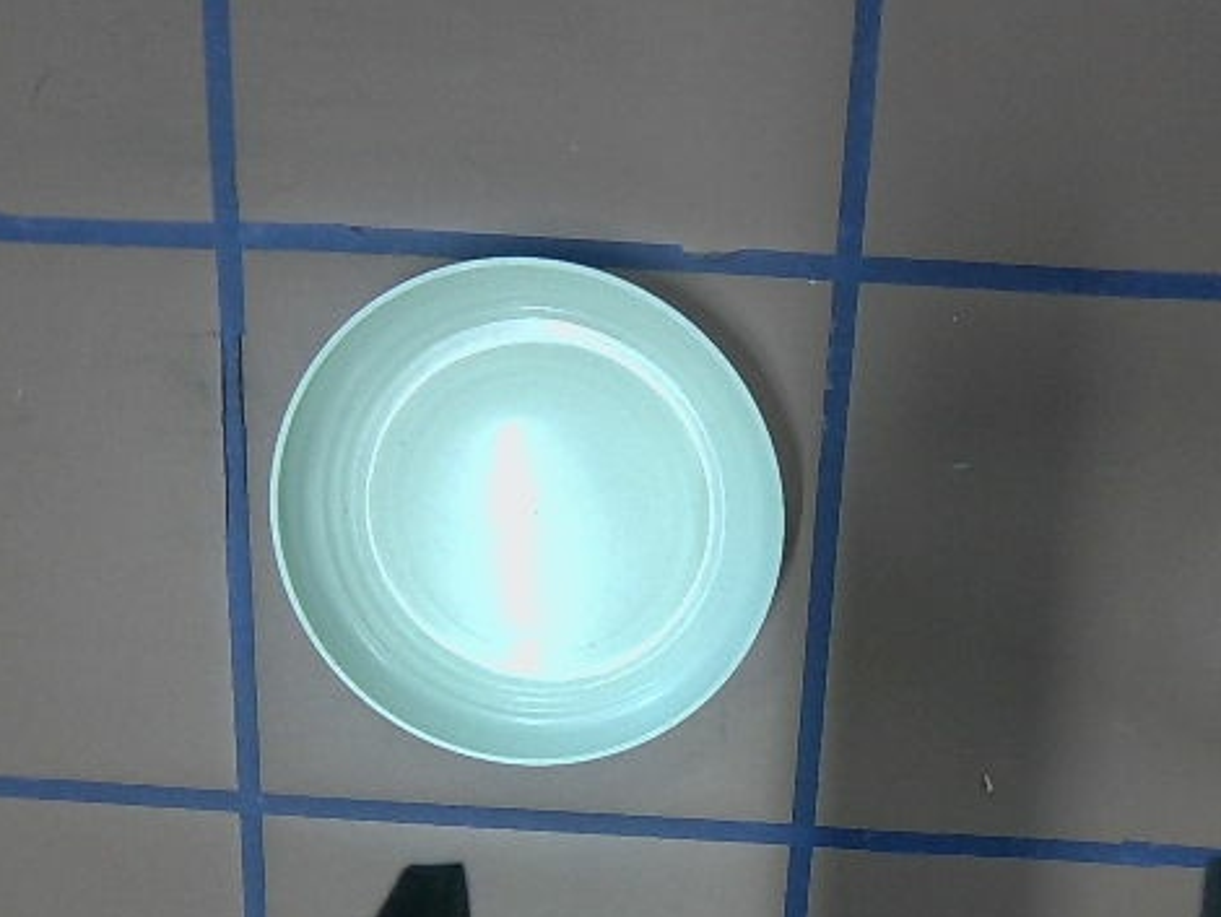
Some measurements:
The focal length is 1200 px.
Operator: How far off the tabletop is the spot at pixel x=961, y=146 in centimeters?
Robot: 0 centimetres
